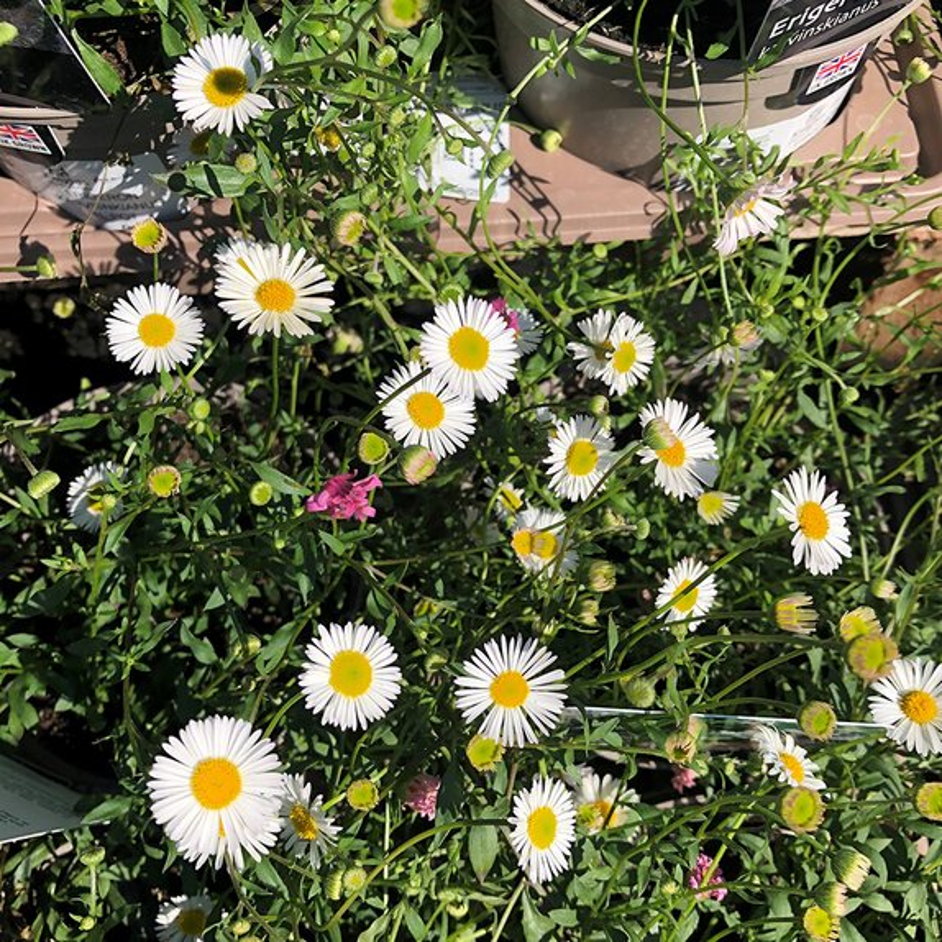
Depth comparison of the small label tag near (473,158) and the green leaf near (99,66): the farther is the small label tag.
The actual length of the small label tag near (473,158) is close to 4.2 cm.
The actual distance between the small label tag near (473,158) and the green leaf near (99,66) is close to 14.2 cm.
A gripper closing on the green leaf near (99,66) needs an opening of about 0.6 cm.
End to end, the green leaf near (99,66) spans about 2.2 cm.
